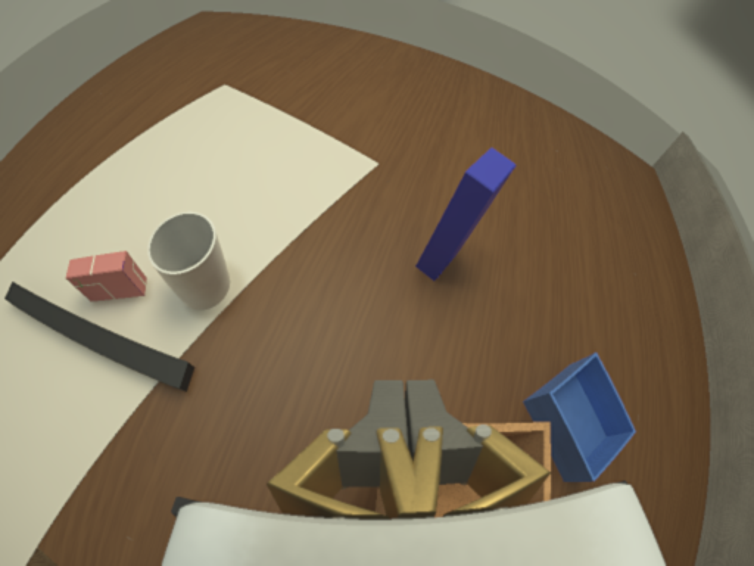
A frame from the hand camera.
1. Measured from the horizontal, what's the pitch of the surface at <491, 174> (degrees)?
0
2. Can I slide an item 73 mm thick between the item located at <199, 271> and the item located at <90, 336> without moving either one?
No
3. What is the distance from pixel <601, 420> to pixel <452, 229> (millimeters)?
206
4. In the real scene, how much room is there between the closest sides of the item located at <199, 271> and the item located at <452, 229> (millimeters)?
140
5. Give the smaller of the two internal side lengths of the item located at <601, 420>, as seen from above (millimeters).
58
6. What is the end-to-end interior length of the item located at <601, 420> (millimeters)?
73
